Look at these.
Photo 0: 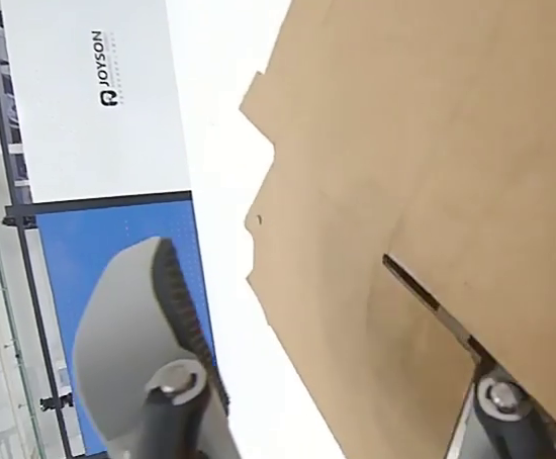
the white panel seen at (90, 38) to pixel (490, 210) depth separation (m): 2.69
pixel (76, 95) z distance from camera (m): 2.78
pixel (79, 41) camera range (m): 2.78
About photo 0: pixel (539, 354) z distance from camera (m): 0.09
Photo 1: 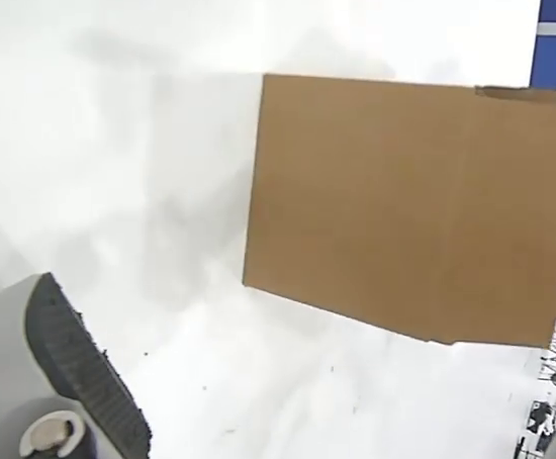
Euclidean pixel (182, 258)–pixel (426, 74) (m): 0.20
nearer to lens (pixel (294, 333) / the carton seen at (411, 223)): carton seen at (411, 223)
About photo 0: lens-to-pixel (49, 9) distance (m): 2.75
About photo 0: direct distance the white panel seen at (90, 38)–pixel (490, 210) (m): 3.04
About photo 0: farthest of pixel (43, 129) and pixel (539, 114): pixel (43, 129)
